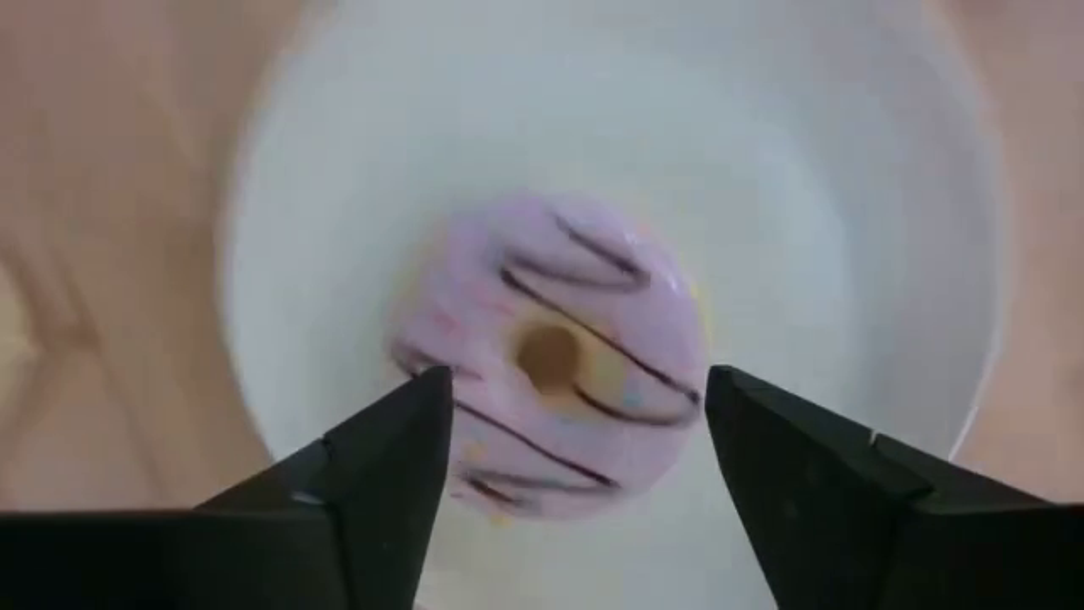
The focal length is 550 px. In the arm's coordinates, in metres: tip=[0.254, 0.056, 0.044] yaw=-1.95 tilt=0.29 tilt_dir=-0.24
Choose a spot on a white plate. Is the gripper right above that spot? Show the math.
White plate: at (763, 121)
Going straight down, the gripper lands at: (582, 349)
Gap right in the picture ≈ 0.052 m
Gap up in the picture ≈ 0.068 m
Picture right, in the arm's axes = (cos(yaw), sin(yaw)) = (cos(-1.95), sin(-1.95)) = (-0.370, -0.929)
Picture up, in the arm's axes = (-sin(yaw), cos(yaw)) = (0.929, -0.370)
Move = gap right × picture right + gap up × picture up = 0.052 × (-0.370, -0.929) + 0.068 × (0.929, -0.370) = (0.044, -0.073) m
New position = tip + move = (0.254, 0.056) + (0.044, -0.073) = (0.298, -0.017) m
Distance to move = √(0.044² + (-0.073)²) = 0.085 m
Lined up (within 0.02 m)? 0.085 ≥ 0.02, so no
